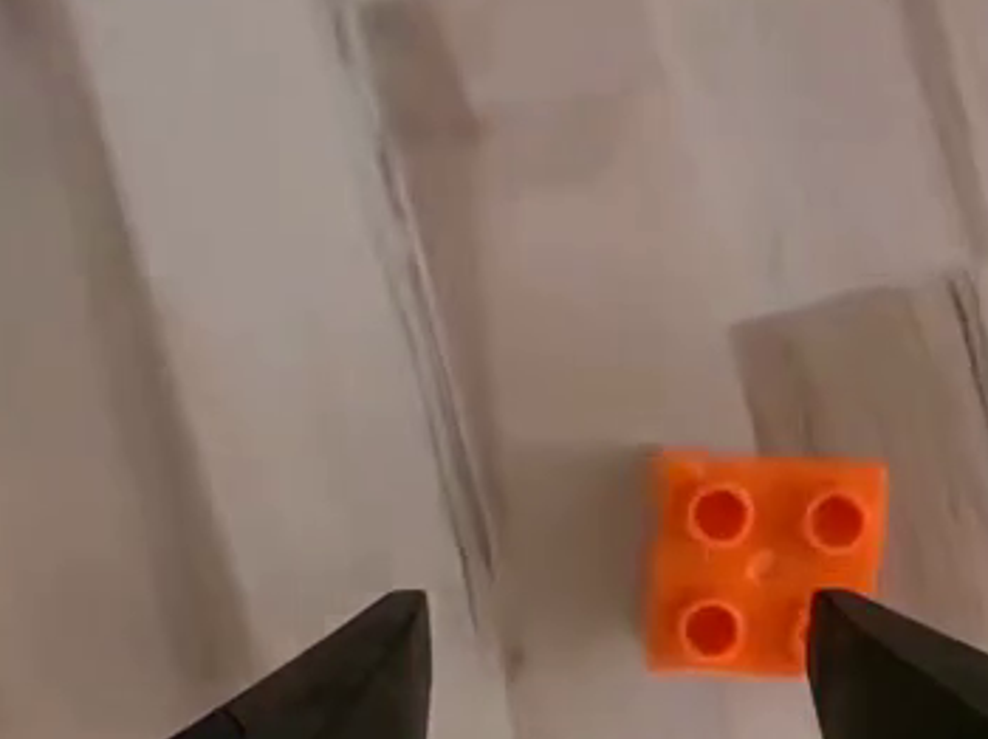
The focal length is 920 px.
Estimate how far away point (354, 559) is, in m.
0.15
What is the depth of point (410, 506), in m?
0.15
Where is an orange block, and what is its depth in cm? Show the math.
Pixel: (760, 559)
Endpoints: (648, 560), (880, 571)
Apparent span = sqrt((880 - 648)^2 + (571 - 560)^2) = 232 px
True span ≈ 3.3 cm
Depth = focal length * true span / apparent span = 920 * 3.3 / 232 = 13.1 cm
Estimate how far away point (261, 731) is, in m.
0.07
